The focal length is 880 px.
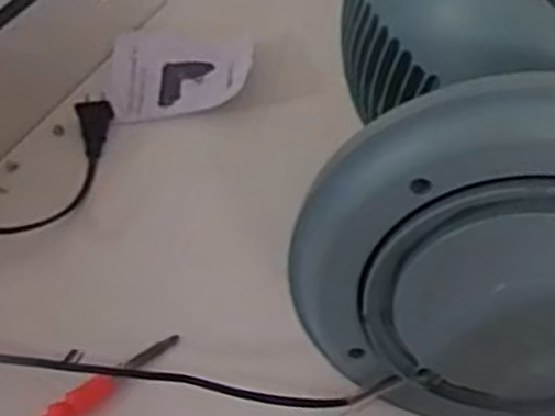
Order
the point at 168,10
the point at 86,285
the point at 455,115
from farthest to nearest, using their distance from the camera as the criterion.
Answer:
the point at 168,10, the point at 86,285, the point at 455,115

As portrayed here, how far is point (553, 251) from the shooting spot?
41.1cm

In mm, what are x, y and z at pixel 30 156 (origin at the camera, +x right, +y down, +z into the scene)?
(-191, -40, 738)

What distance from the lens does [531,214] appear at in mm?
399

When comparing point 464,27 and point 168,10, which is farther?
point 168,10

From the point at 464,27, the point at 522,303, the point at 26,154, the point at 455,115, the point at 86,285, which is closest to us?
the point at 455,115

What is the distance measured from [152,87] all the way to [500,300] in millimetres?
431

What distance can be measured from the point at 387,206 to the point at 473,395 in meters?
0.141

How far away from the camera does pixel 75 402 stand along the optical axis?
1.858ft

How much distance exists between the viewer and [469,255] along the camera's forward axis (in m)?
0.418

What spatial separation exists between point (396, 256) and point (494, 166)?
69 mm

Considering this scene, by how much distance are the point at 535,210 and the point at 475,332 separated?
8.4cm

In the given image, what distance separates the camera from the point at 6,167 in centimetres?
72.5

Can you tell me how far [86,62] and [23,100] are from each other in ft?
0.254

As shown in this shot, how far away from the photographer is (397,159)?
39.4cm

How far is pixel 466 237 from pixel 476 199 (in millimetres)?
23

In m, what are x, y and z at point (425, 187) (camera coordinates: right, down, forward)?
(0.068, -0.010, 0.397)

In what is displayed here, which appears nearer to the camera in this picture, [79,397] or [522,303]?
[522,303]

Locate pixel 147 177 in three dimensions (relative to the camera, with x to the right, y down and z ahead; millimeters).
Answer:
(-94, -22, 684)

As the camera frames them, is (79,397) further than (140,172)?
No

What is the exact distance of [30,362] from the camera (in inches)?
22.70

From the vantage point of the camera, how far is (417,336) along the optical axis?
0.459 meters

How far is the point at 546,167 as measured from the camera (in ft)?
1.269
